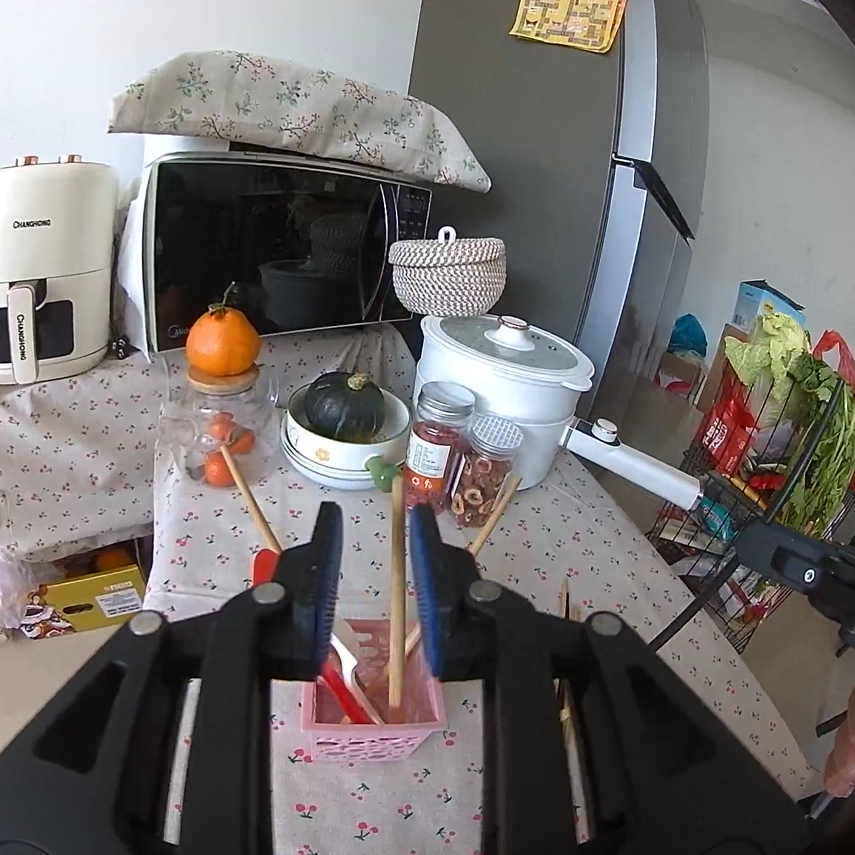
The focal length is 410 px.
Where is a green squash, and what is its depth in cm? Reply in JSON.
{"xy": [343, 405], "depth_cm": 45.9}
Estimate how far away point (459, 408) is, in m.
0.390
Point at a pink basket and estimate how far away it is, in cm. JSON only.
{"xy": [343, 743], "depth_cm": 17.9}
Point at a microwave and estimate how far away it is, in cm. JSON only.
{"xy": [292, 235], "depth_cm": 50.8}
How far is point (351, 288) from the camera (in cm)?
62.2
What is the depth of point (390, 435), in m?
0.492
